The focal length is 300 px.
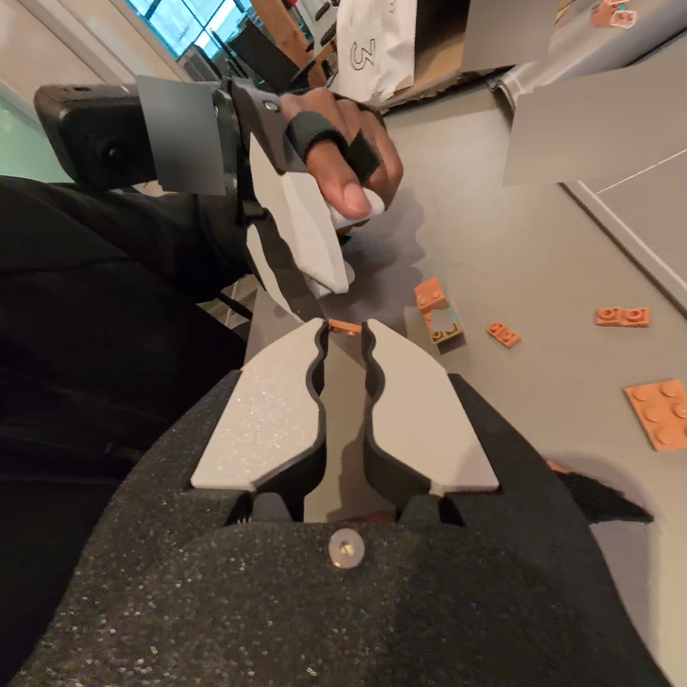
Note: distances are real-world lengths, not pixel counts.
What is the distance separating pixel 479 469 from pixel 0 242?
13.99 inches

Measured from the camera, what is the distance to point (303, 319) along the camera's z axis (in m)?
0.155

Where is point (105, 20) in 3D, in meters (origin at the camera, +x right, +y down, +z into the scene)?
(-2.085, -2.852, 2.633)

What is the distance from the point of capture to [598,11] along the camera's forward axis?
0.177 metres

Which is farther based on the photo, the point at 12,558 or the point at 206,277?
the point at 206,277

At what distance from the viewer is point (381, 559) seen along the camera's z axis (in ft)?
0.158

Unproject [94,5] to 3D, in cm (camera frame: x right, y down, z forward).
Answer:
(-214.2, -291.9, 258.2)

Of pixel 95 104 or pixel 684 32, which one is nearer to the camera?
pixel 95 104

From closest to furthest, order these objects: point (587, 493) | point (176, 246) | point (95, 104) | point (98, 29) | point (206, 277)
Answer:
1. point (587, 493)
2. point (95, 104)
3. point (176, 246)
4. point (206, 277)
5. point (98, 29)

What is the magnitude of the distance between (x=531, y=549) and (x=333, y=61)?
3.140 metres

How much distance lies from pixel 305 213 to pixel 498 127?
0.222 meters

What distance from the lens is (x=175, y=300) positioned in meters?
0.340

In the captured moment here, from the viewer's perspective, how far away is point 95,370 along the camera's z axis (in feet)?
0.782

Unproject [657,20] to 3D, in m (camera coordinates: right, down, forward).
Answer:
(0.180, -0.184, 0.167)

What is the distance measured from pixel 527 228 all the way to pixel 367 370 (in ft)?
0.508

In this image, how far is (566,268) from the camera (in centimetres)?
15.7

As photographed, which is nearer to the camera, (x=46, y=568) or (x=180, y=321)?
(x=46, y=568)

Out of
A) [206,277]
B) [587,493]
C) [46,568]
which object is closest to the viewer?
[587,493]

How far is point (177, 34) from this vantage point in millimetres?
3516

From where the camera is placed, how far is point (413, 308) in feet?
0.678

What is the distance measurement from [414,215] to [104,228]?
317 millimetres

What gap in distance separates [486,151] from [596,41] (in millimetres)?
77

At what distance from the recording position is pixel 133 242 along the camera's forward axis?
1.101 feet
